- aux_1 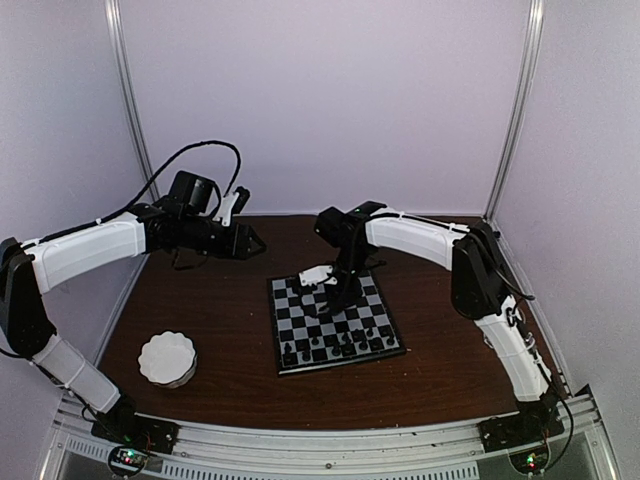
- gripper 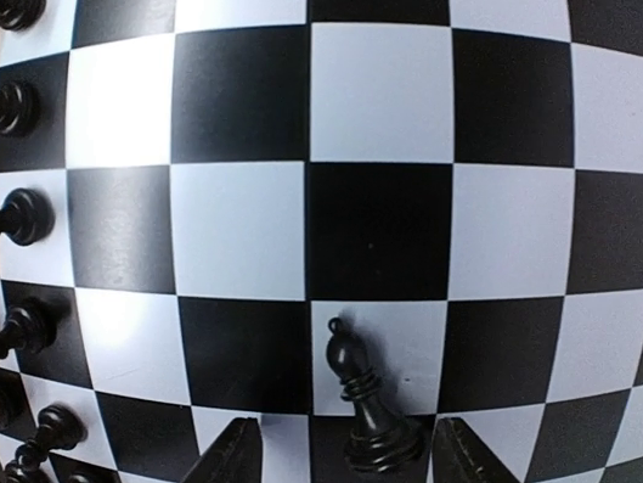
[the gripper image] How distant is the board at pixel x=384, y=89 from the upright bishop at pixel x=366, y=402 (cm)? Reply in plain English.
My estimate is 7.1cm.

